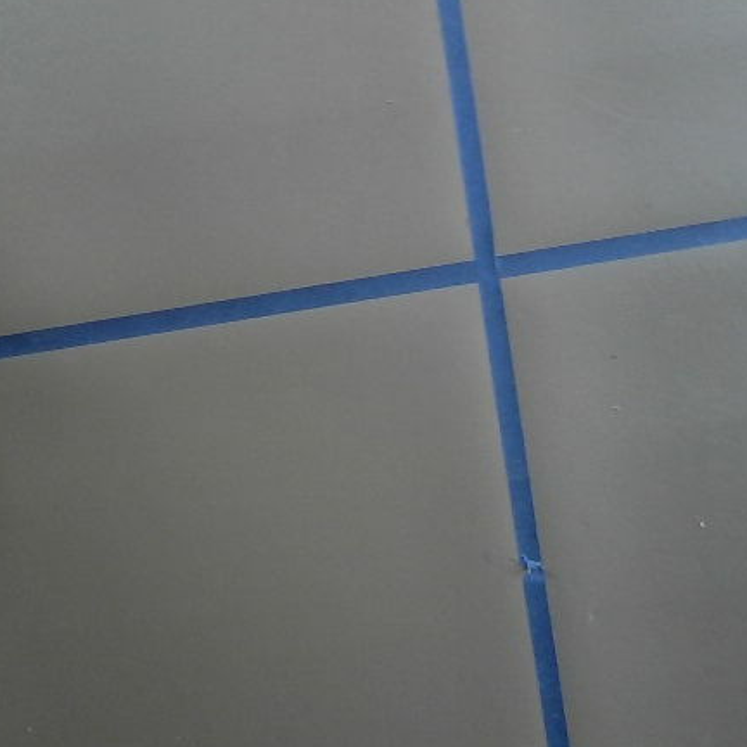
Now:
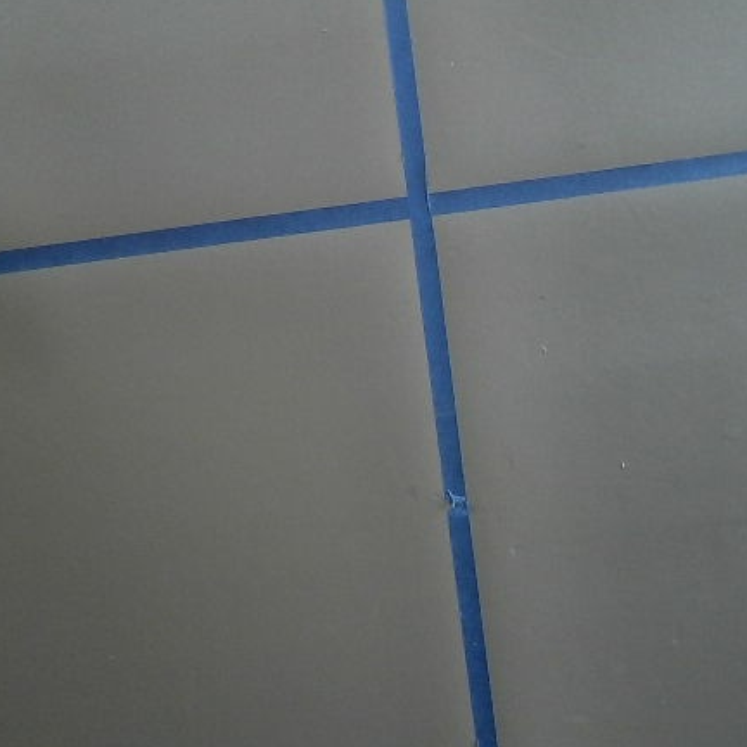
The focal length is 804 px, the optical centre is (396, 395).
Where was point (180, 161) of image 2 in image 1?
[247, 231]
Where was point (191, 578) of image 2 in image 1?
[260, 652]
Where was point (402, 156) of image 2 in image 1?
[468, 220]
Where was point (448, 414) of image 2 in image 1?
[521, 477]
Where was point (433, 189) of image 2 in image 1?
[500, 252]
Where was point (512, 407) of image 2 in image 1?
[586, 468]
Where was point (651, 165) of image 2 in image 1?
[718, 222]
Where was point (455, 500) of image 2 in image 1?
[530, 565]
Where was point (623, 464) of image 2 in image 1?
[702, 524]
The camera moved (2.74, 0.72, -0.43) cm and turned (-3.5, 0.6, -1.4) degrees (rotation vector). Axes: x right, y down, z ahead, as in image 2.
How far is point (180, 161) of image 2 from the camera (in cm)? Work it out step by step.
In image 1: (247, 231)
Lens distortion: small
With the camera's turn undone = (247, 231) rotated by (3.5, -0.6, 1.4) degrees = (241, 175)
Parallax in x = 241 - 180 = 61 px
Pixels from centre = 241 - 396 = -155 px
Depth = (focal length * move right - pixels from centre * move ahead) / parallax = (804 * 2.74 - (-155) * (-0.43)) / 61 = (2202.96 - 66.65) / 61 = 2136.31 / 61 = 35.0 cm
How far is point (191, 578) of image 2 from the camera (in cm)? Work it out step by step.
In image 1: (260, 652)
Lens distortion: small
With the camera's turn undone = (260, 652) rotated by (3.5, -0.6, 1.4) degrees = (248, 596)
Parallax in x = 248 - 191 = 57 px
Pixels from centre = 248 - 396 = -148 px
Depth = (focal length * move right - pixels from centre * move ahead) / parallax = (804 * 2.74 - (-148) * (-0.43)) / 57 = (2202.96 - 63.64) / 57 = 2139.32 / 57 = 37.5 cm
